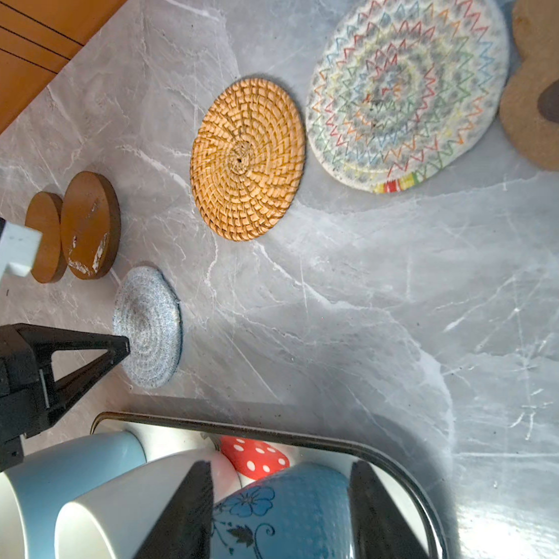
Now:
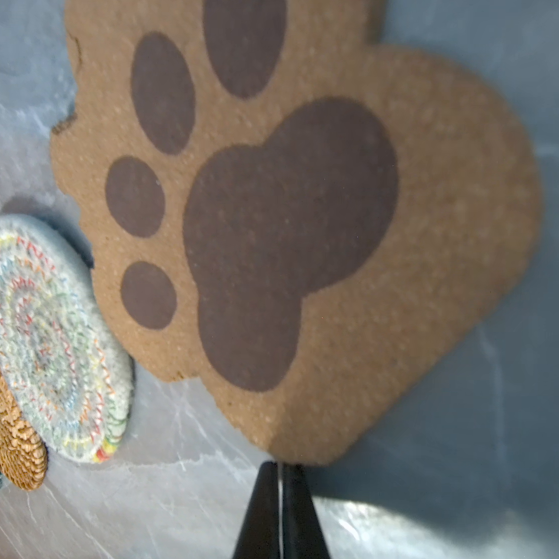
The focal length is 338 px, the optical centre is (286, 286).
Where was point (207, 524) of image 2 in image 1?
[506, 237]
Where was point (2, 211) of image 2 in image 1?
out of view
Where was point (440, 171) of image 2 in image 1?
out of view
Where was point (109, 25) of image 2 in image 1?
out of view
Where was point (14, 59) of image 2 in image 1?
out of view
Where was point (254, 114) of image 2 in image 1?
out of view
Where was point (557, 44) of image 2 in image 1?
out of view
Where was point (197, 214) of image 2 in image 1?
out of view
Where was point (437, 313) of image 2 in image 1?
out of view
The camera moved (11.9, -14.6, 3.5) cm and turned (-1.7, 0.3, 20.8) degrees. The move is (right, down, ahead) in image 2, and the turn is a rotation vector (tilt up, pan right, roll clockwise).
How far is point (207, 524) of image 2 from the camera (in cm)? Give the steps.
Match in image 1: (506, 237)
Lens distortion: small, but non-square pixels can throw off triangulation
Depth by eye ≈ 12.6 cm
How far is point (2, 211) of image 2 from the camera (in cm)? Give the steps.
Match in image 1: out of view, so can't triangulate
Depth by eye ≈ 15.0 cm
